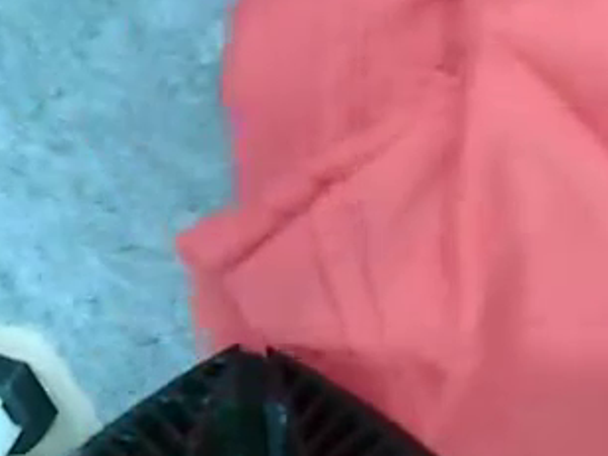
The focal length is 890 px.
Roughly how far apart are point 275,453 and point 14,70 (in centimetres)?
6.5

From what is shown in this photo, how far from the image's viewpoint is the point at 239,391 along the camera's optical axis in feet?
0.405

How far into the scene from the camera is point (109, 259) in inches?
5.62

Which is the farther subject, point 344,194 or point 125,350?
point 125,350

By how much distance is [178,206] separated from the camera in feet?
0.440

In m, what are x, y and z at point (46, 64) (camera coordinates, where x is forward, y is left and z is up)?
(0.125, 0.036, 0.023)

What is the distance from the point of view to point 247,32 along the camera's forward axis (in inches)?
4.46

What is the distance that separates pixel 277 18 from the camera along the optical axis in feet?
0.365

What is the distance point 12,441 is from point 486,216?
101 millimetres

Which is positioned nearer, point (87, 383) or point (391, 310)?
point (391, 310)

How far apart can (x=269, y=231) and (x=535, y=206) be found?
0.121ft

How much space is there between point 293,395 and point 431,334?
2.1 cm

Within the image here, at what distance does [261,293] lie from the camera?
131 mm

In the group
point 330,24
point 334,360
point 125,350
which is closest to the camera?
point 330,24

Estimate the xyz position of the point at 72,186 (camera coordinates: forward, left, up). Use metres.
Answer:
(0.136, 0.035, 0.006)

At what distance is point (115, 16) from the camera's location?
119 millimetres

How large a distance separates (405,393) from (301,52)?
5.2cm

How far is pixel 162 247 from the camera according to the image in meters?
0.139

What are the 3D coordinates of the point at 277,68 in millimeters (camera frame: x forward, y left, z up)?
(114, 3, 20)

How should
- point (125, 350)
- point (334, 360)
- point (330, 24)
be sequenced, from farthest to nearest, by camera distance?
point (125, 350)
point (334, 360)
point (330, 24)

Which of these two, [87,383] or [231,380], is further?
[87,383]

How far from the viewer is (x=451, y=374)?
12.6cm
